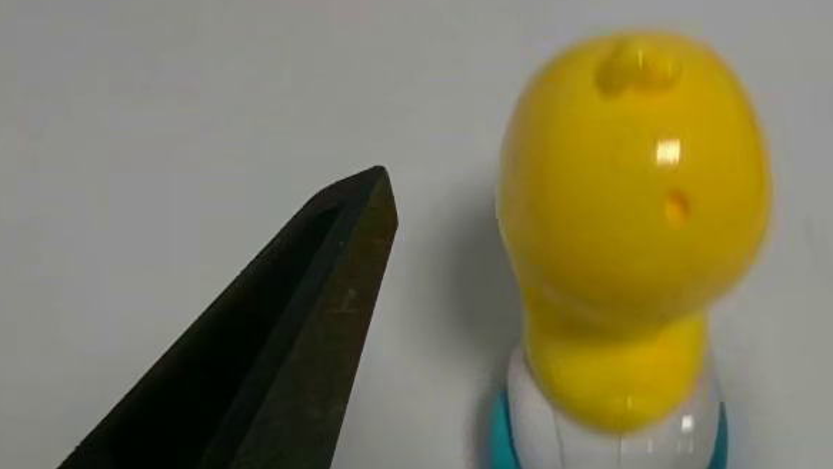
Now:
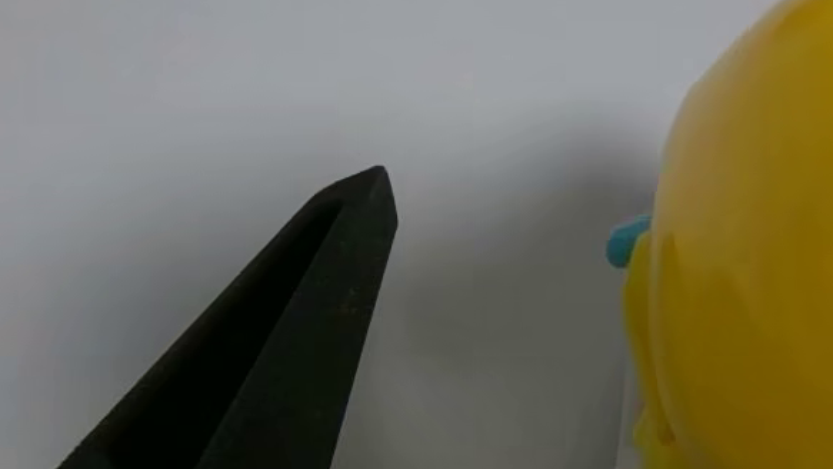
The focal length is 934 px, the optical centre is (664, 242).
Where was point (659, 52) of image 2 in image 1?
hidden
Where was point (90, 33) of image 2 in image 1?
[173, 148]
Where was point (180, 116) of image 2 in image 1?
[235, 194]
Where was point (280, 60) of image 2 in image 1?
[296, 156]
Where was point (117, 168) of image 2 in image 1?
[198, 226]
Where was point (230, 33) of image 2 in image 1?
[262, 142]
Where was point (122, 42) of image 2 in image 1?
[193, 152]
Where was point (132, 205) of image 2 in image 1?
[209, 247]
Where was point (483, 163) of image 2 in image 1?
[430, 209]
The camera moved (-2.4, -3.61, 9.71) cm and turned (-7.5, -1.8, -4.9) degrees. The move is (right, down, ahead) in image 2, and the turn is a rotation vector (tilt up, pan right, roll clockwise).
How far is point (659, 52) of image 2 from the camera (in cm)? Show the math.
In image 1: hidden, so can't triangulate
Estimated depth ≈ 19.2 cm
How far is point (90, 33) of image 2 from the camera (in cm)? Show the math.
In image 1: (173, 148)
Lens distortion: small
Corrected for the turn = (173, 148) rotated by (7.5, 1.8, 4.9) degrees = (213, -16)
Parallax in x = 213 − 90 = 123 px
Pixels from centre = 213 − 664 = -451 px
Depth = (focal length × move right − pixels from centre × move ahead) / parallax = (934 × (-2.4) − (-451) × 9.71) / 123 = (-2241.6 − (-4379.21)) / 123 = 2137.61 / 123 = 17.4 cm
